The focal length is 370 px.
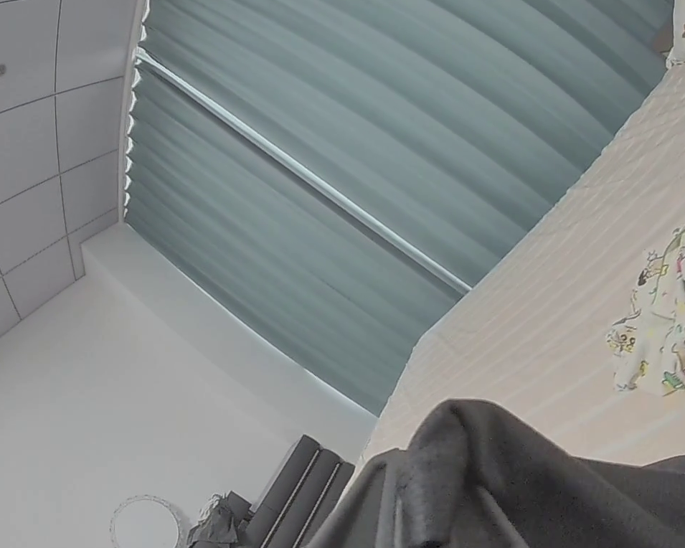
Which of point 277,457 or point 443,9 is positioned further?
point 277,457

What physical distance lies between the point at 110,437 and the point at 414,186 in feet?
9.007

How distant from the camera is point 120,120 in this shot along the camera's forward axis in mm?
2466

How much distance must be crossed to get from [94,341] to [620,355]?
3447mm

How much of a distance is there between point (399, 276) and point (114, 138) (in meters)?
2.330

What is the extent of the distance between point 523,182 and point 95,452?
10.675 ft

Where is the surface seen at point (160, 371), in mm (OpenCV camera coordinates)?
(-1476, 780, 2860)

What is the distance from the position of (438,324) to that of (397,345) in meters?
0.793

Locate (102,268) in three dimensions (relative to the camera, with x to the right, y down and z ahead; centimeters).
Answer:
(-200.1, -3.2, 288.4)

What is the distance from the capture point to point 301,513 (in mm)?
2350

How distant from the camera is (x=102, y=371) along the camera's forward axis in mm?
2718

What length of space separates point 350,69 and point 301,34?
311 millimetres

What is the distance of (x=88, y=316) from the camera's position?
2914 millimetres

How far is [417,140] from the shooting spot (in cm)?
163.7

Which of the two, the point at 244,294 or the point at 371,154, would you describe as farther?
the point at 244,294

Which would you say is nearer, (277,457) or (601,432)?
(601,432)

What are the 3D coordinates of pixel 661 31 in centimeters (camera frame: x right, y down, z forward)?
(117.0, -92.9, 91.2)

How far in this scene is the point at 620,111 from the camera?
45.29 inches

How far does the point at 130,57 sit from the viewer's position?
211.9 centimetres

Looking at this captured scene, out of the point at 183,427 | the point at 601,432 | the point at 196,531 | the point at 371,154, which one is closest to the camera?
the point at 601,432

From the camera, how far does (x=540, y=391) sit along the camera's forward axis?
60.7 centimetres

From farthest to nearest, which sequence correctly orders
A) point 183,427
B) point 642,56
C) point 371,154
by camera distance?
point 183,427 → point 371,154 → point 642,56

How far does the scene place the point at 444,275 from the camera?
1.940 m
